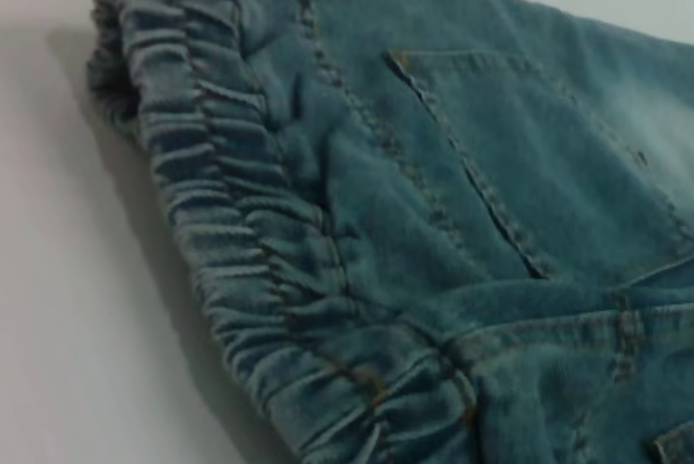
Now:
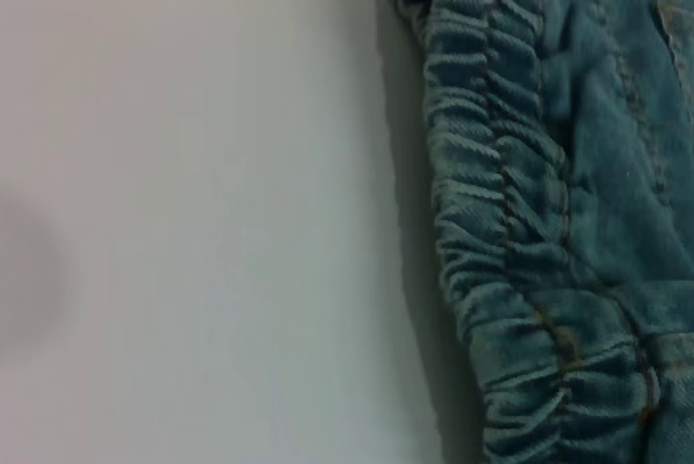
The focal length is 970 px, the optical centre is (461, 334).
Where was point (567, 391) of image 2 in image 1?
[383, 424]
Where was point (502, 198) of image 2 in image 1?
[266, 269]
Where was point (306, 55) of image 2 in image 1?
[31, 199]
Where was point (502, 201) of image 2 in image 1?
[267, 272]
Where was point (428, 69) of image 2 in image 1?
[155, 171]
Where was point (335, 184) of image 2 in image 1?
[96, 309]
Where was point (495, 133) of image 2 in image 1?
[242, 211]
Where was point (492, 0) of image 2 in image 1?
[201, 92]
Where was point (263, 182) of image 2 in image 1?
[16, 330]
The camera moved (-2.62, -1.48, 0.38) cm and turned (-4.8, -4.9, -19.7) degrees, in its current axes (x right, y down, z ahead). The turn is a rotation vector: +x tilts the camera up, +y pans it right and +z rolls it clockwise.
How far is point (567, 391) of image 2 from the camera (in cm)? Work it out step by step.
Match in image 1: (383, 424)
Lens distortion: small
With the camera's turn undone = (383, 424) rotated by (4.8, 4.9, 19.7) degrees = (453, 327)
Parallax in x = 453 - 567 = -114 px
Pixels from centre = 453 - 461 = -8 px
Depth = (focal length · move right - pixels from centre · move ahead) / parallax = (970 · (-2.62) - (-8) · 0.38) / (-114) = (-2541.4 - (-3.04)) / (-114) = -2538.36 / (-114) = 22.3 cm
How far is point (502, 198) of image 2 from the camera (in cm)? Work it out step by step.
Match in image 1: (266, 269)
Lens distortion: small
With the camera's turn undone = (266, 269) rotated by (4.8, 4.9, 19.7) degrees = (395, 141)
Parallax in x = 395 - 502 = -107 px
Pixels from centre = 395 - 461 = -66 px
Depth = (focal length · move right - pixels from centre · move ahead) / parallax = (970 · (-2.62) - (-66) · 0.38) / (-107) = (-2541.4 - (-25.08)) / (-107) = -2516.32 / (-107) = 23.5 cm
